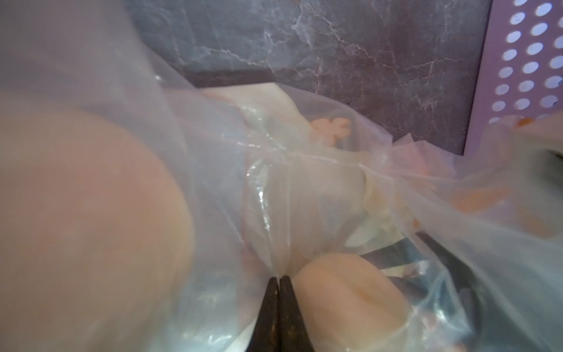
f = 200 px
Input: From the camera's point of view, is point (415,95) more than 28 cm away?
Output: nope
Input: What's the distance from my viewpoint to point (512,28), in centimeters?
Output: 19 cm
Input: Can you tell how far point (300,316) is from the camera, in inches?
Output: 3 in
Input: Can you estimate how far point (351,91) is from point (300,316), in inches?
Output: 5 in
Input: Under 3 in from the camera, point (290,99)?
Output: nope
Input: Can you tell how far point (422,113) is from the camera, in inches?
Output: 7 in
